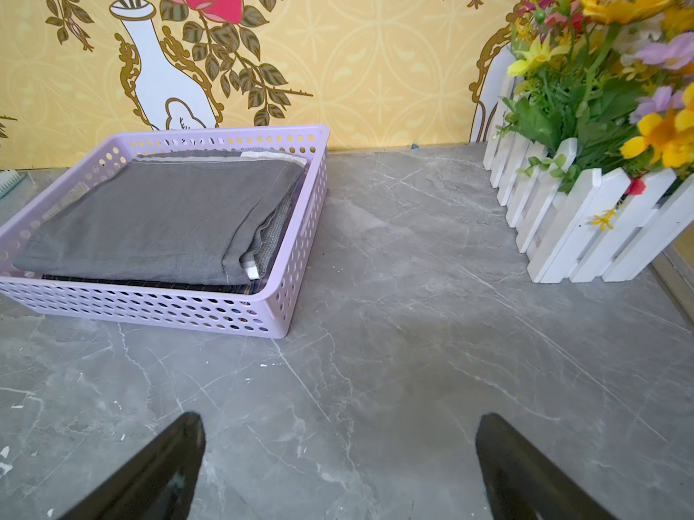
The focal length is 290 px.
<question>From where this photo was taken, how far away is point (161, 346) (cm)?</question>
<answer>29.1</answer>
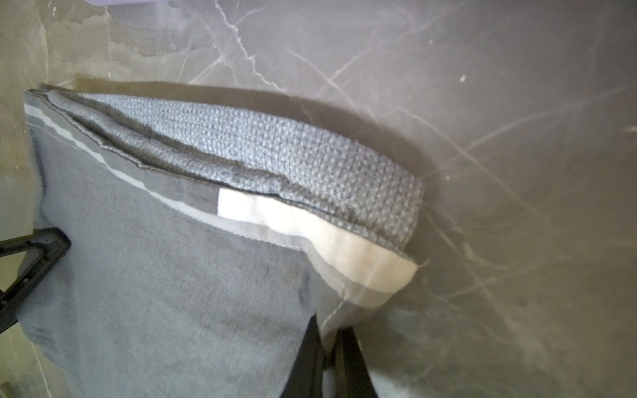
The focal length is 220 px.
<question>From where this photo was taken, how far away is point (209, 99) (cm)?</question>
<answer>12.2</answer>
